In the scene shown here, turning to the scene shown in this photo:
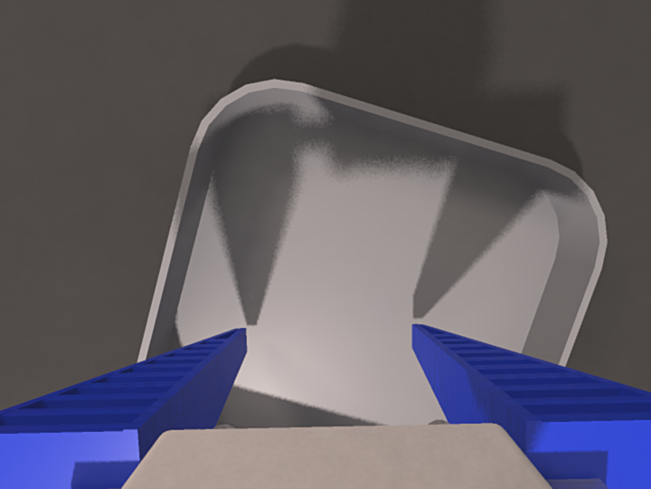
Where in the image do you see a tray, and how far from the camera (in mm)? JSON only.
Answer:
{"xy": [364, 254], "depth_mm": 157}

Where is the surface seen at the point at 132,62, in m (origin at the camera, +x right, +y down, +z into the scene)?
(-0.078, -0.073, 0.150)

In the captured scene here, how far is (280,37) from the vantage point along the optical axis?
5.89 inches

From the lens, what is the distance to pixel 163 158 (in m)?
0.154

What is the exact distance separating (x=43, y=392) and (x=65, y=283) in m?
0.051

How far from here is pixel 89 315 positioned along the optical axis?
0.527 feet

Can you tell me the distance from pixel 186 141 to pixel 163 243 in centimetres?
4.4

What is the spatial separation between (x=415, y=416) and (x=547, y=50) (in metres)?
0.165

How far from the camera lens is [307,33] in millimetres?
149

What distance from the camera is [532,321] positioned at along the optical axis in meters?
0.161

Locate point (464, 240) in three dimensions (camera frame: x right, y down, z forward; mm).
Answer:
(59, -2, 157)

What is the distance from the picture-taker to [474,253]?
0.157m

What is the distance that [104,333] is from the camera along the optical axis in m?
0.162

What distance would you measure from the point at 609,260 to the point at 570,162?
0.153 feet

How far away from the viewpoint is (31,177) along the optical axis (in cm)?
15.4
